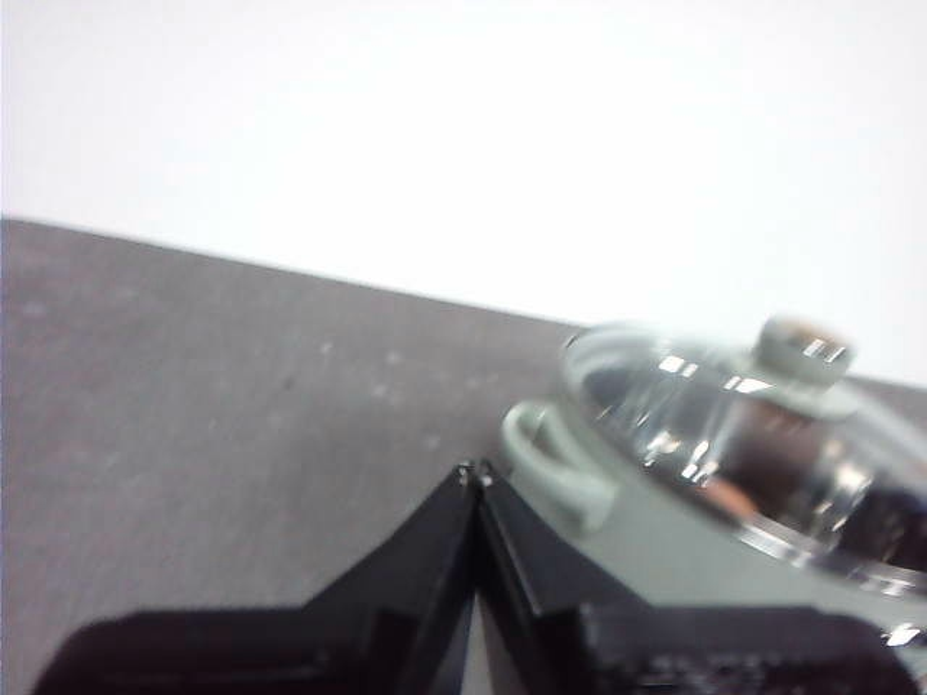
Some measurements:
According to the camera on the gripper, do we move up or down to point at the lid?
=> down
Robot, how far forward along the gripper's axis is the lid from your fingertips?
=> 9.7 in
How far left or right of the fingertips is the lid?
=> right 9.2 in
